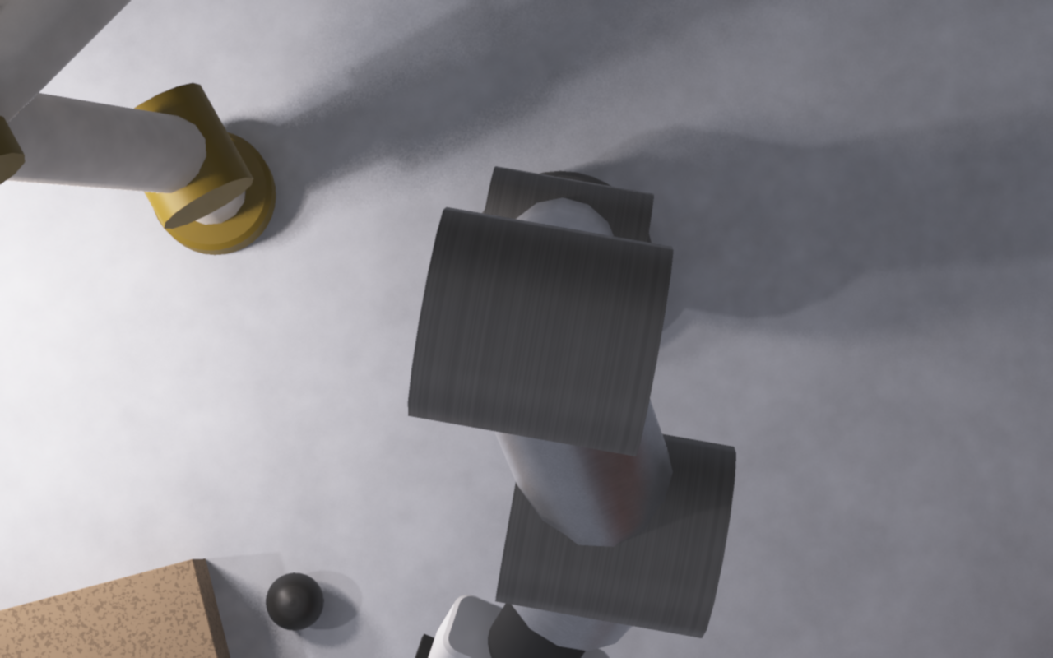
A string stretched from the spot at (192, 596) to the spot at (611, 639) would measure 1.5 feet.
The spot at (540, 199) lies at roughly 5.3 feet from the camera.
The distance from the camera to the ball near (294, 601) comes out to 5.5 feet.
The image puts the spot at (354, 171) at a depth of 5.8 feet.
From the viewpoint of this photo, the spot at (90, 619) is 5.5 feet away.
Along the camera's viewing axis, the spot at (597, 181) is 5.7 feet out.
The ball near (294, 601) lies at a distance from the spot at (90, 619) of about 0.5 feet.
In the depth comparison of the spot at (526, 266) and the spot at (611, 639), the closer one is the spot at (526, 266).
